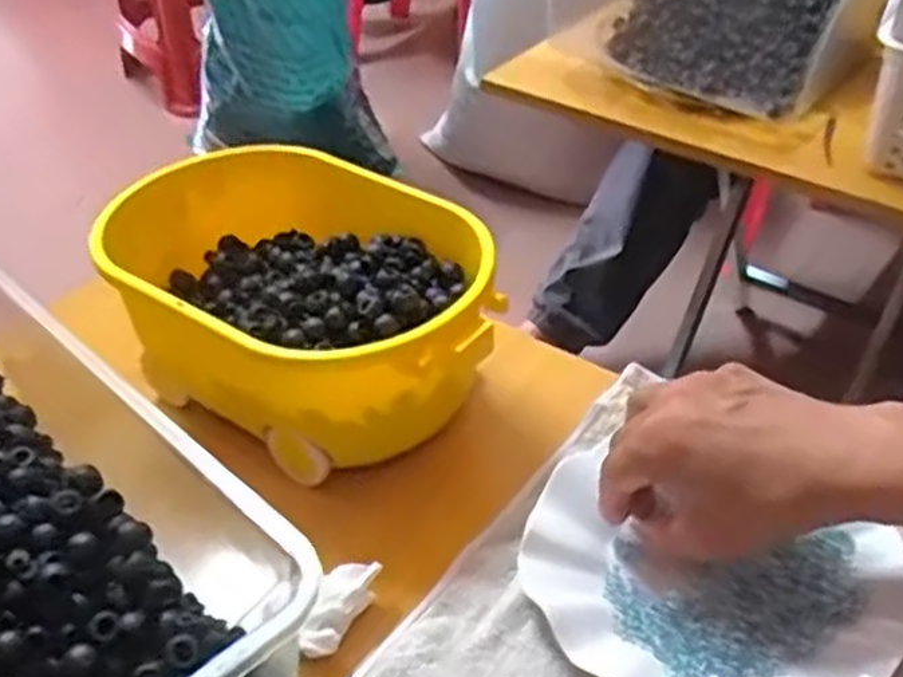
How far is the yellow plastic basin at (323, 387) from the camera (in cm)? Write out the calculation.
Opposite edges: (91, 262), (496, 262)
Actual size: about 24.1 cm
Size in the image = 496 - 91 = 405 px
Focal length: about 920 px
Depth = focal length * actual size / size in the image = 920 * 24.1 / 405 = 54.7 cm
